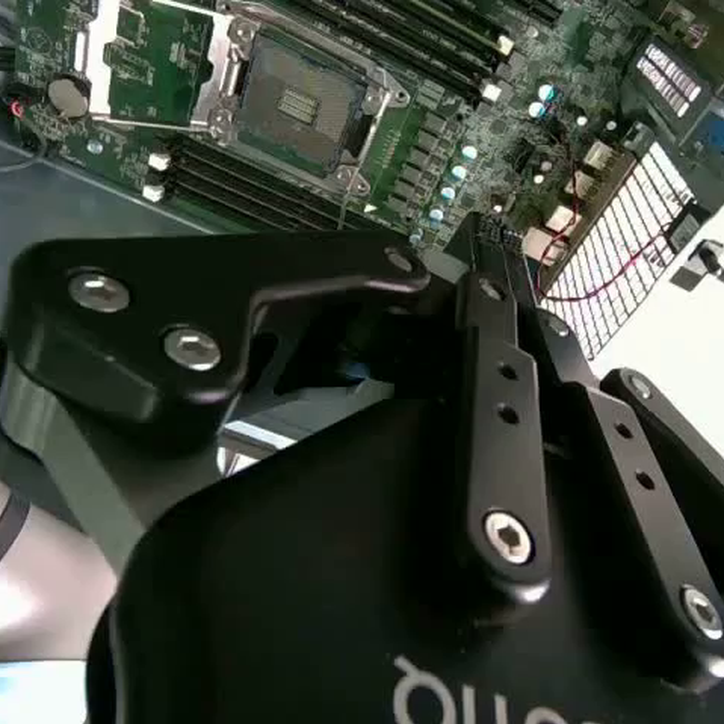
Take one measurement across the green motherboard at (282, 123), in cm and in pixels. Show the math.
Real span ≈ 31.8 cm
Opposite edges: (30, 123), (606, 123)
Apparent span = 606 - 30 = 576 px
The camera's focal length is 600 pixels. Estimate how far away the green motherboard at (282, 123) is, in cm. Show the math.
Distance = focal length × real span / apparent span = 600 × 31.8 / 576 = 33.1 cm
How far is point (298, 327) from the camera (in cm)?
9.9
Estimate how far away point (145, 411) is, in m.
0.07
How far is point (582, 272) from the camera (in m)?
0.29
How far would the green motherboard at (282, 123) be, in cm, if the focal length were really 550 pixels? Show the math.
Distance = focal length × real span / apparent span = 550 × 31.8 / 576 = 30.4 cm
